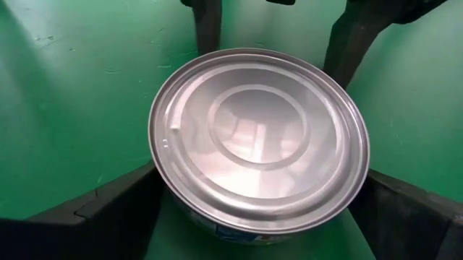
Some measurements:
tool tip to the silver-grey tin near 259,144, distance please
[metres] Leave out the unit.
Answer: 0.028
